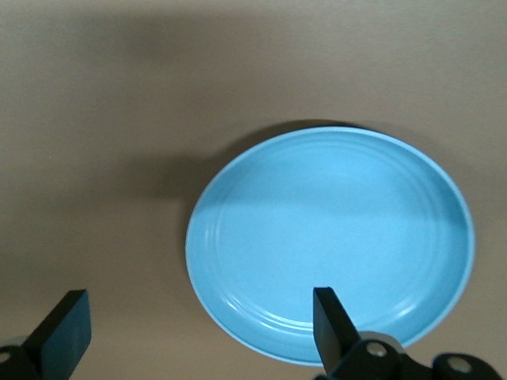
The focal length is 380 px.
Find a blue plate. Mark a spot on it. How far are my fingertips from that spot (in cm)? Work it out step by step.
Where the fingertips would meet: pixel (202, 293), depth: about 16.4 cm
Blue plate: pixel (347, 210), depth: about 26.9 cm
Forward = object depth - fingertip depth = 26.9 - 16.4 = 10.5 cm
Right of the fingertips: about 9.6 cm
Down from the fingertips: about -2.1 cm
Total distance = sqrt(forward^2 + right^2 + down^2) = sqrt(10.5^2 + 9.6^2 + (-2.1)^2) = 14.4 cm
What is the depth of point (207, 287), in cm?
28.7
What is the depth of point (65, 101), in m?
0.265
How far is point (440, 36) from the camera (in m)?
0.228
